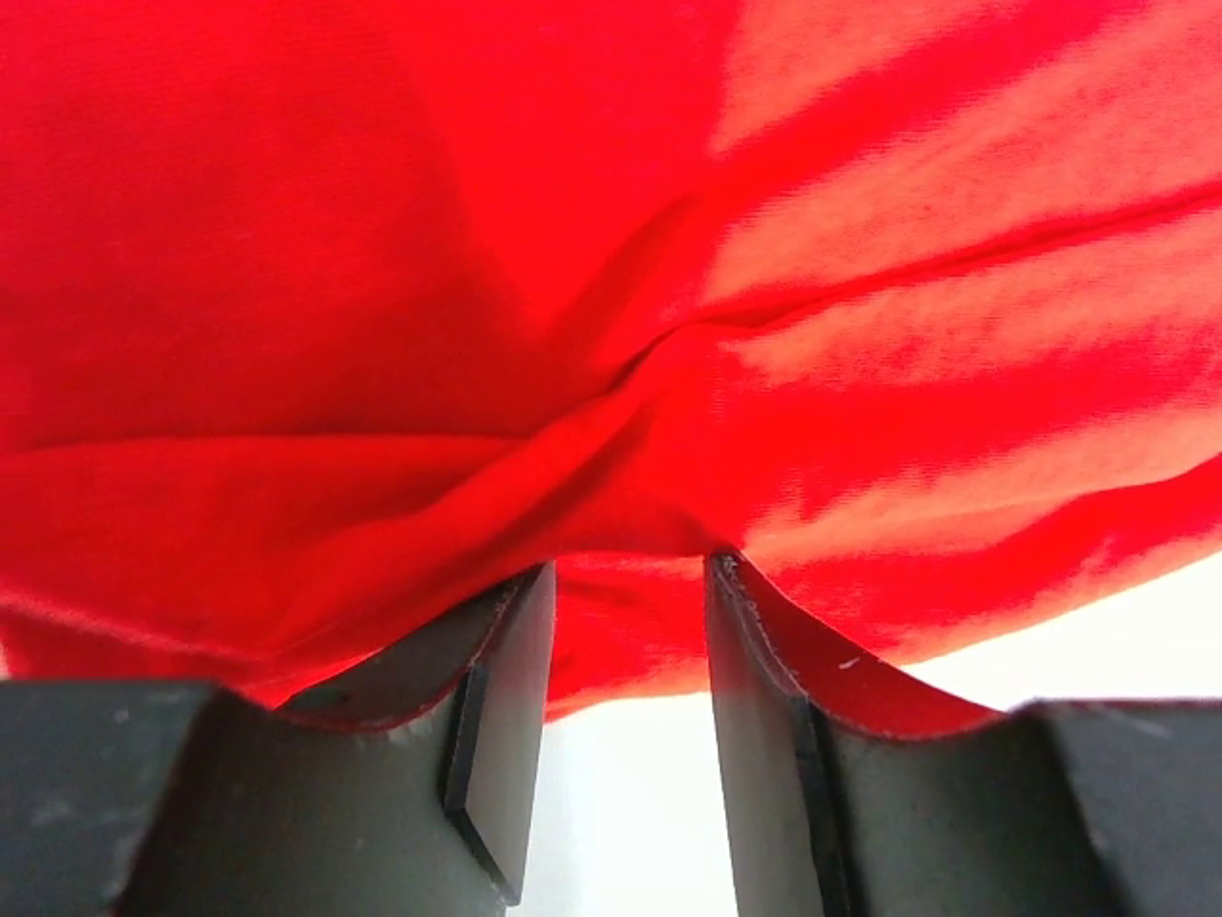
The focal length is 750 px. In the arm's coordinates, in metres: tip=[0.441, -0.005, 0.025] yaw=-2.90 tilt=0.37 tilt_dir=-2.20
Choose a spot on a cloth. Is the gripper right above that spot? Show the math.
Cloth: at (401, 304)
Spot straight below the gripper: (625, 555)
Gap right in the picture ≈ -0.033 m
Gap up in the picture ≈ 0.055 m
Picture right, in the arm's axes = (cos(yaw), sin(yaw)) = (cos(-2.90), sin(-2.90)) = (-0.971, -0.239)
Picture up, in the arm's axes = (-sin(yaw), cos(yaw)) = (0.239, -0.971)
Move = gap right × picture right + gap up × picture up = -0.033 × (-0.971, -0.239) + 0.055 × (0.239, -0.971) = (0.045, -0.046) m
New position = tip + move = (0.441, -0.005) + (0.045, -0.046) = (0.486, -0.051) m
Length of the move = √(0.045² + (-0.046)²) = 0.064 m
Lined up (within 0.02 m)? 0.064 ≥ 0.02, so no
